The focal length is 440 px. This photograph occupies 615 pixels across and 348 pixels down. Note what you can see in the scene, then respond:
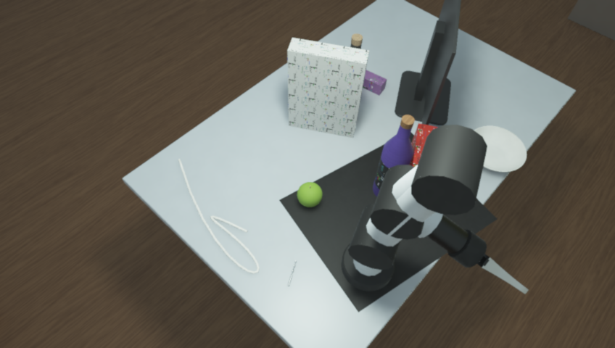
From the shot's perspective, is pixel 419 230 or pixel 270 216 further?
pixel 270 216

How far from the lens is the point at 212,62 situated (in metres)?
2.600

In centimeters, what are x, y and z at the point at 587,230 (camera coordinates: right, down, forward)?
(128.3, 25.8, 203.2)

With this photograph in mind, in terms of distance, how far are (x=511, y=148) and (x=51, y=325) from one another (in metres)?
1.800

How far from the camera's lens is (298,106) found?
1.313m

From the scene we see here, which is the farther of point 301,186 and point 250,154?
point 250,154

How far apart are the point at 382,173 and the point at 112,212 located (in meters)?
1.395

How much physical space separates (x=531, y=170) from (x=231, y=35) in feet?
6.165

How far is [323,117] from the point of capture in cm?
132.8

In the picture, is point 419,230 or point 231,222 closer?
point 419,230

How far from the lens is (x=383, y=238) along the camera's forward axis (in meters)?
0.914

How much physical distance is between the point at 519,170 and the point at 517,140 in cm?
96.8

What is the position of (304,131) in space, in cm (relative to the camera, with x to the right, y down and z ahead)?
(-1.0, -13.3, 138.7)

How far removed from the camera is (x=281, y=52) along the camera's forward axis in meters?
2.665

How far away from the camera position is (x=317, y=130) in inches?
54.57

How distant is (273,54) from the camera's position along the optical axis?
8.702ft

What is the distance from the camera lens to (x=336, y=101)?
1.260 m
